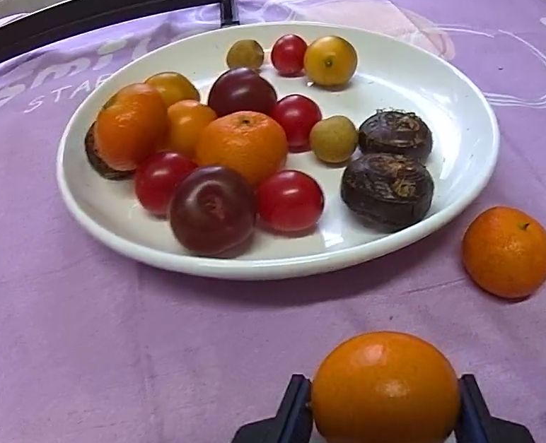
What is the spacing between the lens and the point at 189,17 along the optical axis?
1.394ft

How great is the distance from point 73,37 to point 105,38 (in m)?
0.048

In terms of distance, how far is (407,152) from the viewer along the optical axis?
0.219m

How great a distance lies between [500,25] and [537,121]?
186 millimetres

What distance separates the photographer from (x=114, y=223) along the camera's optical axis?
0.205m

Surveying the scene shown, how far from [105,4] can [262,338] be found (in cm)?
38.9

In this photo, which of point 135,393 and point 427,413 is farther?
point 135,393

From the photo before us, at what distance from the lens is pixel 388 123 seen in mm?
229

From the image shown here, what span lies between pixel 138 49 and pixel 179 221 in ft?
0.914

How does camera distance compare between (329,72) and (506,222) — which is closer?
(506,222)

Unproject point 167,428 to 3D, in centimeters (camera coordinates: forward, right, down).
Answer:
(15.1, -4.4, 7.7)

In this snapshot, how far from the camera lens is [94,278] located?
20.4 centimetres

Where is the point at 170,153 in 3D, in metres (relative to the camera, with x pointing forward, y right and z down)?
(0.210, -0.052, -0.034)

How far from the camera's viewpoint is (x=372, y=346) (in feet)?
0.329

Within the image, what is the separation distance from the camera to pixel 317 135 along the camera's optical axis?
0.748ft

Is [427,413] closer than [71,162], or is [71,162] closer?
[427,413]

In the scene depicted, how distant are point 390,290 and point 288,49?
204mm

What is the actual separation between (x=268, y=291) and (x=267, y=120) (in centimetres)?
8.3

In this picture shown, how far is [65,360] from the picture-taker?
17.5 cm

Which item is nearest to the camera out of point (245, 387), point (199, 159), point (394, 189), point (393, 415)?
point (393, 415)

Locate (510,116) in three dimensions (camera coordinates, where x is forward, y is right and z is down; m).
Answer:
(0.275, 0.167, -0.082)

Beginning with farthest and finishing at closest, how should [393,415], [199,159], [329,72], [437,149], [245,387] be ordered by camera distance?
[329,72], [437,149], [199,159], [245,387], [393,415]

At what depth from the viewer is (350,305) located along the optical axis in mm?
183
